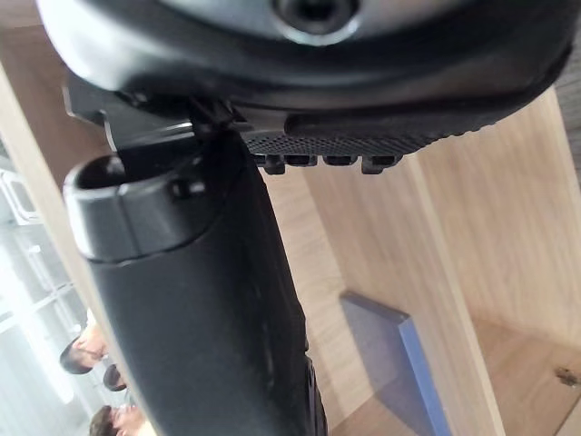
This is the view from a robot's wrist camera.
> Depth reading at point (269,320)? Roughly is fine.
Approximately 0.07 m.
> Tell me the distance from the viewpoint to point (270,222). Roughly is fine.
It's 0.07 m away.
> Distance, point (548,92) to point (531,112)? Roughly is fine.
0.04 m or so.
